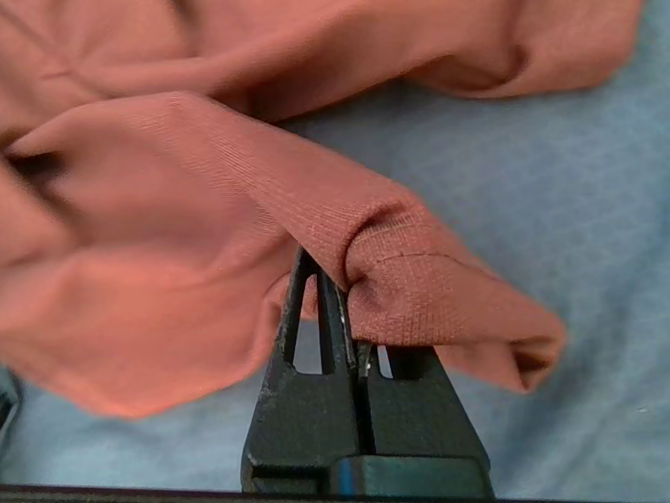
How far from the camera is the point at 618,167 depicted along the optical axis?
0.523 feet

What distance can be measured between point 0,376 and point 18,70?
0.189 m

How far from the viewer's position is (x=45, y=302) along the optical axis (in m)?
0.205

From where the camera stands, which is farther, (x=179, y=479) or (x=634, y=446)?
(x=179, y=479)

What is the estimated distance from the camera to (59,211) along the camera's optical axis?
0.708 feet

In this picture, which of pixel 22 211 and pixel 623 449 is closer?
pixel 623 449

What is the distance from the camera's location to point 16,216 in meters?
0.218

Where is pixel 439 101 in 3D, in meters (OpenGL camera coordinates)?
(0.042, 0.062, -0.187)

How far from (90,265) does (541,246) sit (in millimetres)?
189

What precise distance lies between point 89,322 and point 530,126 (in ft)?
0.686

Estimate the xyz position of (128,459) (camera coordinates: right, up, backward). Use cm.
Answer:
(-11.2, -11.2, -23.0)

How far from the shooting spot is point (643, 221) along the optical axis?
154 mm

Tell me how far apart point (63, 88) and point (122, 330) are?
13.1 cm

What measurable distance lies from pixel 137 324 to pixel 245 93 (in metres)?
0.114

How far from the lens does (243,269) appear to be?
7.01 inches

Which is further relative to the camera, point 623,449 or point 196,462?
point 196,462

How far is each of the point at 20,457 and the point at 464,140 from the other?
30.4cm

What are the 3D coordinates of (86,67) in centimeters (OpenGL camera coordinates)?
(-12.5, 9.3, -21.4)

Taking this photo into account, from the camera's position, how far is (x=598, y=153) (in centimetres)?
16.2

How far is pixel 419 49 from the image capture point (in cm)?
15.6

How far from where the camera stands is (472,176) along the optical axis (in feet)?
0.580
